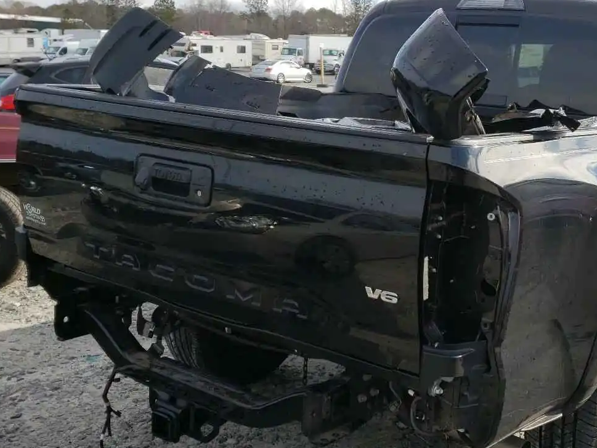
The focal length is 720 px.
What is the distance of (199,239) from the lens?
2.45m

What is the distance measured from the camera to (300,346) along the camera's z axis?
7.66 feet

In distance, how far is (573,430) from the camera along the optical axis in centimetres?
263

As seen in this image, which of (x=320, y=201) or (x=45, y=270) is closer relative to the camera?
(x=320, y=201)

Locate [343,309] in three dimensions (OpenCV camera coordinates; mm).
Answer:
(136, 254, 2176)

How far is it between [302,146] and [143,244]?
794mm

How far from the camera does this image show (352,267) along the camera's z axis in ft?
6.96

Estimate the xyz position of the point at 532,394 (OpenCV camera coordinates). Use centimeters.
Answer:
(71, 52, 217)

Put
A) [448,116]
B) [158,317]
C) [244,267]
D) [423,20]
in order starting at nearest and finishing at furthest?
[448,116] → [244,267] → [158,317] → [423,20]

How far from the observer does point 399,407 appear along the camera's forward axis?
2261mm

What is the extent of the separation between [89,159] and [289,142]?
3.18 ft

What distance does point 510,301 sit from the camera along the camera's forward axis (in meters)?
1.99

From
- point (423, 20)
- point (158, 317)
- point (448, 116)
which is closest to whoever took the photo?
point (448, 116)

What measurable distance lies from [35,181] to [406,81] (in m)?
1.73

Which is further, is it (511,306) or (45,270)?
(45,270)

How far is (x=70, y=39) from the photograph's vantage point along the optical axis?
164 feet

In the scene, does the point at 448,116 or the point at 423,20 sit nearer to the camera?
the point at 448,116

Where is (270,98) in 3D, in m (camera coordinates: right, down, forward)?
(-0.12, -0.55, 3.20)

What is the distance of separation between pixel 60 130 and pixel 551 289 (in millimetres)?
1965

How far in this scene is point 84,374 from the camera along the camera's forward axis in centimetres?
434

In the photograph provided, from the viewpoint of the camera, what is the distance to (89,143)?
9.25ft

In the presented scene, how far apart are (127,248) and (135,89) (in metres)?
0.87

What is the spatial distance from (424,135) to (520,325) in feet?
2.02
